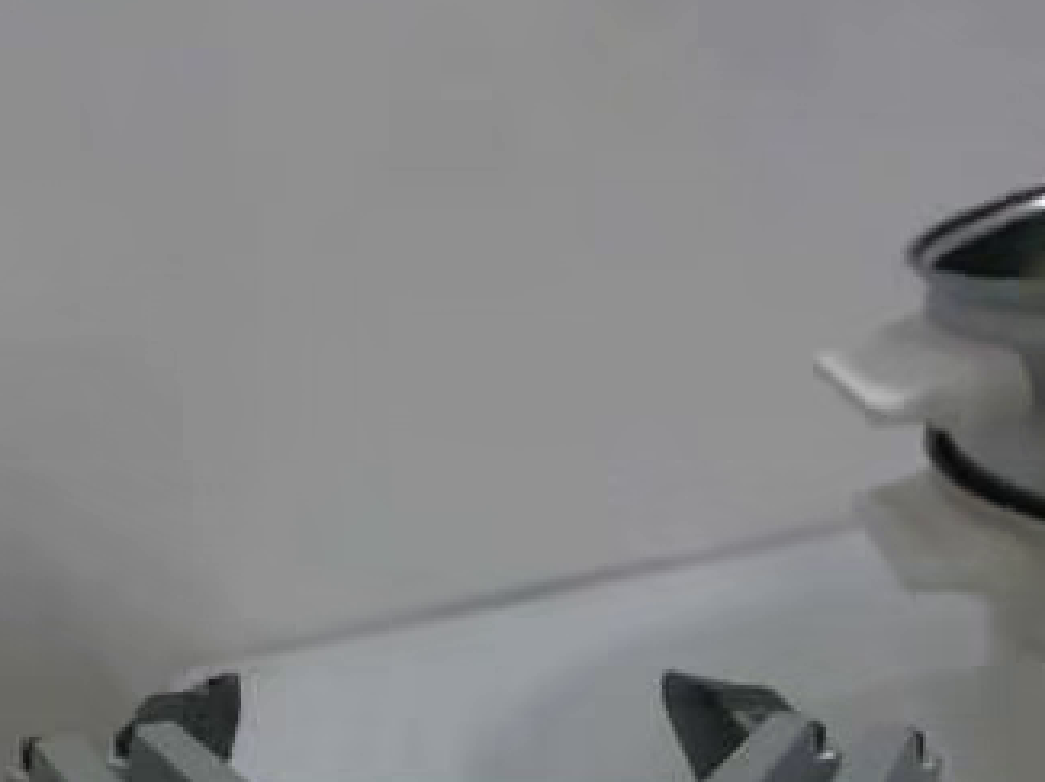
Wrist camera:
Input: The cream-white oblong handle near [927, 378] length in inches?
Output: About 2.8in.
